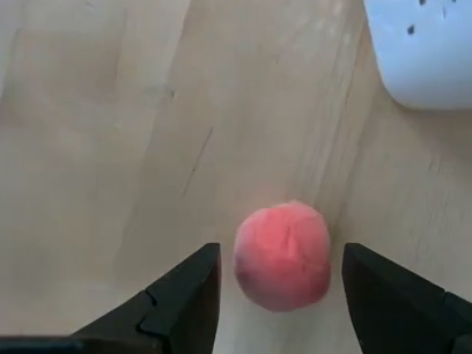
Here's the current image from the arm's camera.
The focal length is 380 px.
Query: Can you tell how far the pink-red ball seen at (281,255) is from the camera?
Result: 10.8 cm
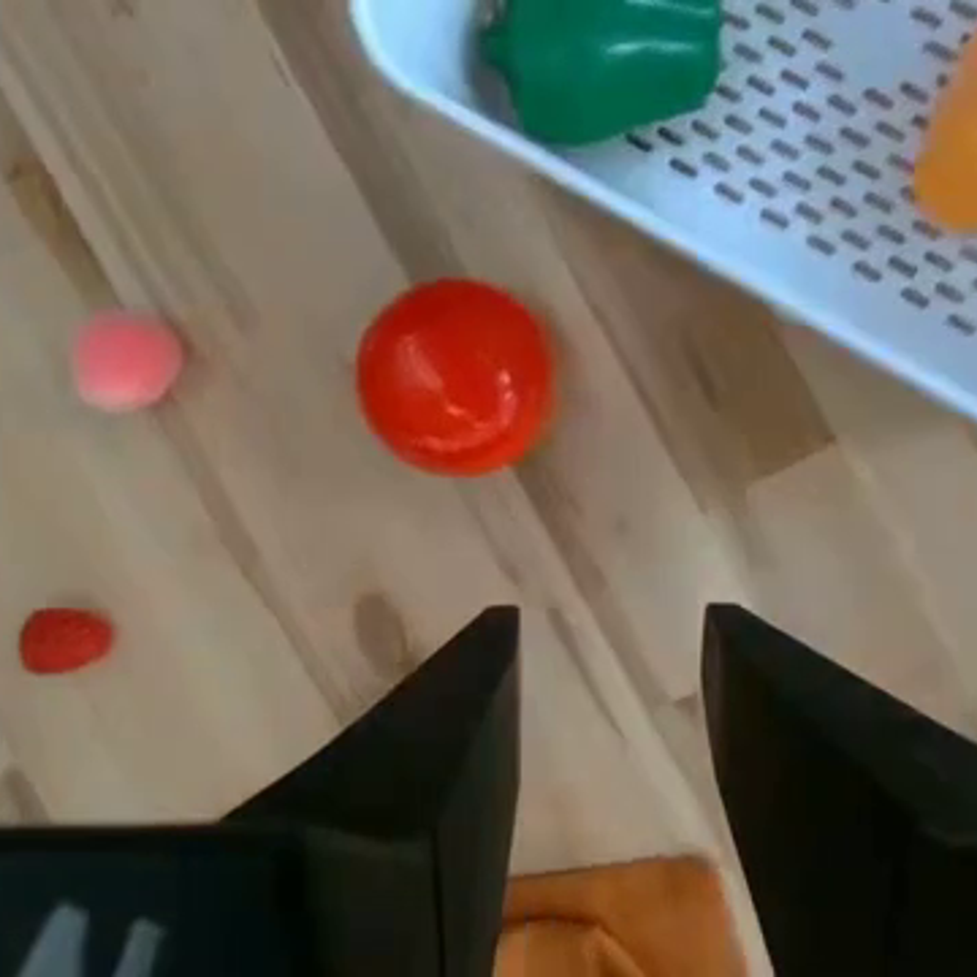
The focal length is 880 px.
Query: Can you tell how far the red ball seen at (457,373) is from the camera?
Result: 22.5 cm
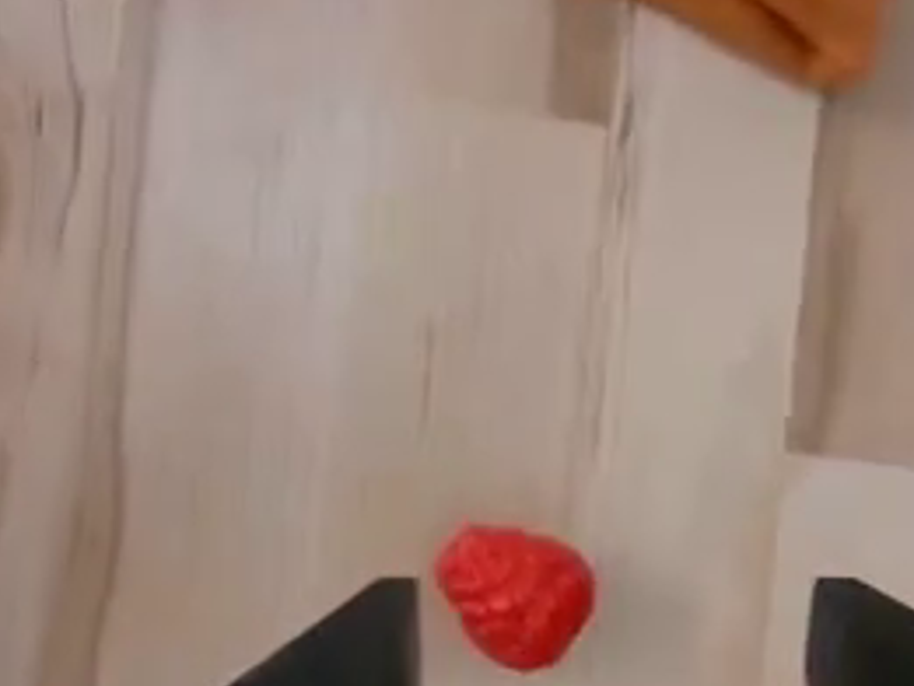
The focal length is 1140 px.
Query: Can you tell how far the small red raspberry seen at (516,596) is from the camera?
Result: 19.1 cm
